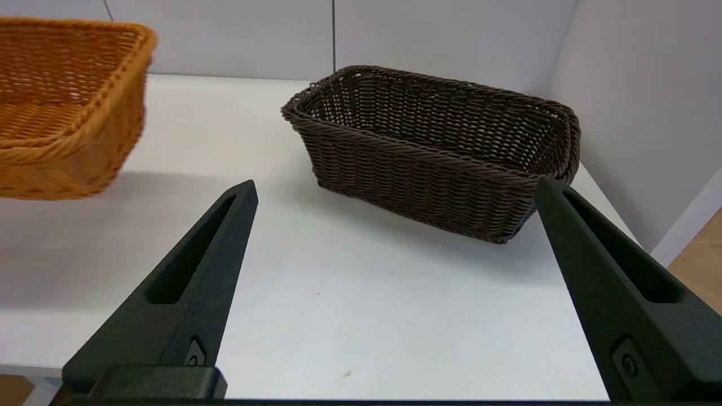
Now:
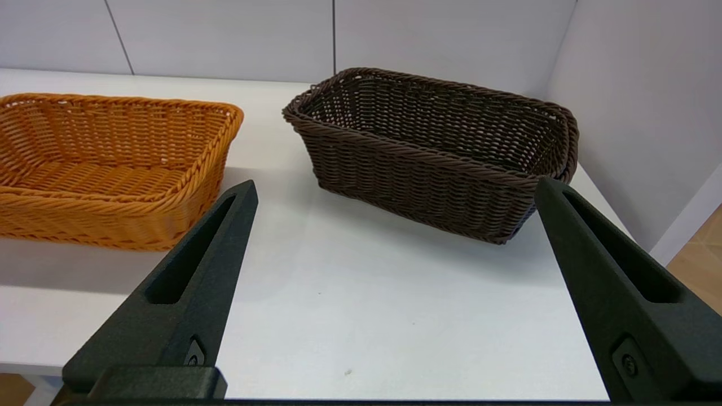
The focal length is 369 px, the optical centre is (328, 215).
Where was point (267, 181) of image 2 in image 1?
[265, 180]
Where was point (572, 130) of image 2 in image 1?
[574, 129]
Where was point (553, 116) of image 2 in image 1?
[554, 114]
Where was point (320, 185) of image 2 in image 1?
[319, 184]
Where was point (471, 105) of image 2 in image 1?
[472, 103]
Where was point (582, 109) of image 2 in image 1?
[584, 108]
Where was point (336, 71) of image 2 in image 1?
[336, 69]
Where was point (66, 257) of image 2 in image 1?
[63, 256]
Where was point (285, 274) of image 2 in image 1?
[283, 273]
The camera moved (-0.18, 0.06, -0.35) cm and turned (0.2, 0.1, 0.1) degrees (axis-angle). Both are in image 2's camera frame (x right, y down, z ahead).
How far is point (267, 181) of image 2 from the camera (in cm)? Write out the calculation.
Same point in image 1: (265, 180)
Lens distortion: small
Corrected for the turn = (265, 180) rotated by (-0.2, -0.1, -0.1) degrees = (264, 181)
Shift in x = 264 - 267 = -3 px, too small to triangulate
Estimated depth: about 48.3 cm
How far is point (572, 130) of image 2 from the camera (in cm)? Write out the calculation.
Same point in image 1: (574, 129)
Lens distortion: too large to triangulate
Estimated depth: about 40.6 cm
